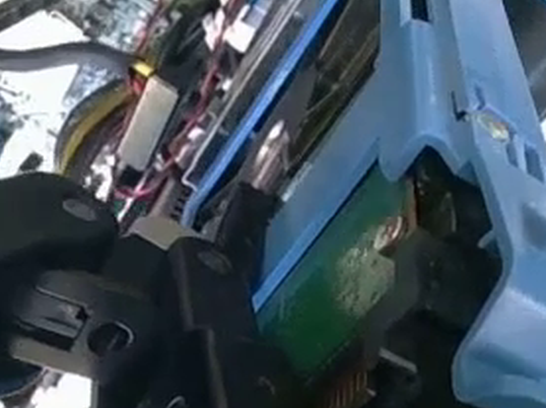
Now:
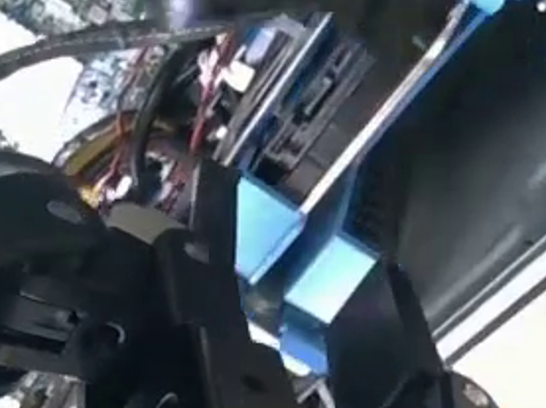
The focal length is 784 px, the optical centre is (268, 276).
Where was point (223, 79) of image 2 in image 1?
[227, 40]
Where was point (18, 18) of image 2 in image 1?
out of view
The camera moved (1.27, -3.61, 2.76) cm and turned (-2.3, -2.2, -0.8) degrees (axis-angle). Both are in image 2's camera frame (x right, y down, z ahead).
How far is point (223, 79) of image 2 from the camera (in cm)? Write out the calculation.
In image 1: (227, 40)
Lens distortion: small
Without the rotation = (227, 40) rotated by (2.3, 2.2, 0.8) degrees = (260, 5)
Parallax in y = 5 − 79 = -74 px
Pixels from centre = 5 − 276 = -271 px
Depth = (focal length × move down − pixels from centre × move ahead) ÷ parallax = (784 × (-3.61) − (-271) × 2.76) ÷ (-74) = (-2830.24 − (-747.96)) ÷ (-74) = -2082.28 ÷ (-74) = 28.1 cm
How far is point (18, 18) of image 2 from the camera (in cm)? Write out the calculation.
In image 1: out of view, so can't triangulate
Depth ≈ 33.2 cm
